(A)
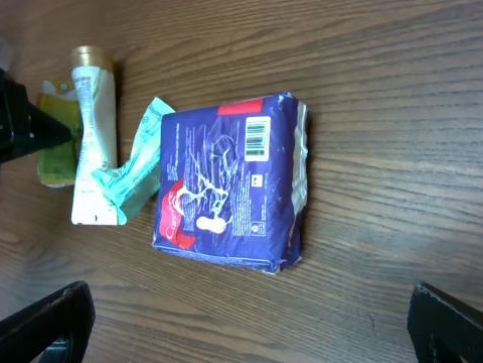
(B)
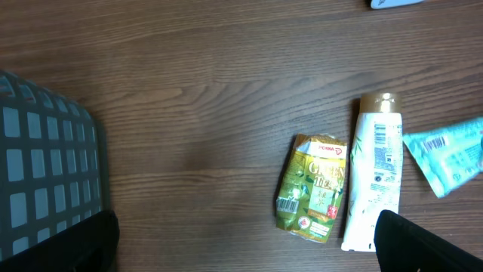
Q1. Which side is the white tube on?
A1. right

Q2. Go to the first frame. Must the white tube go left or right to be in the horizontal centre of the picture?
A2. right

